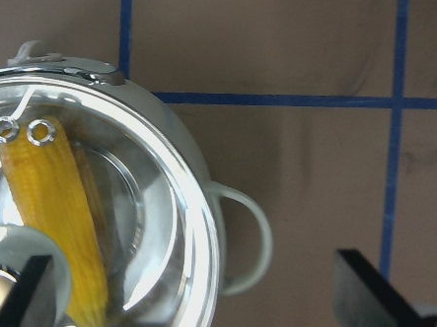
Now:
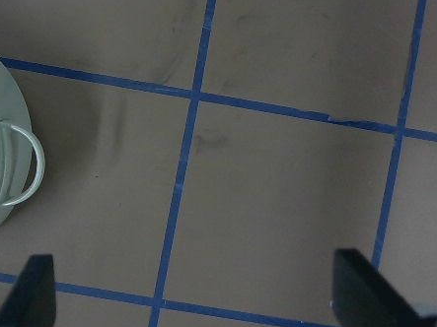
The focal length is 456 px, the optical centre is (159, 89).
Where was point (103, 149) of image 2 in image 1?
[288, 185]
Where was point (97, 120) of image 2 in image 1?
[276, 151]
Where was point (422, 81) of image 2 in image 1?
out of view
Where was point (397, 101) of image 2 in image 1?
out of view
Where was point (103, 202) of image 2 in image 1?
[297, 248]
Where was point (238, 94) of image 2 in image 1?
out of view
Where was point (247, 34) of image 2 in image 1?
out of view
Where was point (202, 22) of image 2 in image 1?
[395, 8]
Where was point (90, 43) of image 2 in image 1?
[255, 58]
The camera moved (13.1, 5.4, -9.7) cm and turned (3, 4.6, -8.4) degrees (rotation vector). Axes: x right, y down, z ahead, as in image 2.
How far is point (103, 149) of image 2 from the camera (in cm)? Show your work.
Same point in image 1: (288, 185)
Lens distortion: small
Corrected for the turn = (288, 185) rotated by (-3, -4.6, 8.4) degrees = (234, 223)
Parallax in x = 234 - 103 = 131 px
Pixels from centre = 234 - 159 = 75 px
Depth = (focal length × move right - pixels from centre × move ahead) / parallax = (456 × 13.1 - 75 × (-9.7)) / 131 = (5973.6 - (-727.5)) / 131 = 6701.1 / 131 = 51.2 cm
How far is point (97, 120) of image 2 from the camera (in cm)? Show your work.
Same point in image 1: (276, 151)
Lens distortion: small
Corrected for the turn = (276, 151) rotated by (-3, -4.6, 8.4) degrees = (227, 188)
Parallax in x = 227 - 97 = 130 px
Pixels from centre = 227 - 159 = 68 px
Depth = (focal length × move right - pixels from centre × move ahead) / parallax = (456 × 13.1 - 68 × (-9.7)) / 130 = (5973.6 - (-659.6)) / 130 = 6633.2 / 130 = 51.0 cm
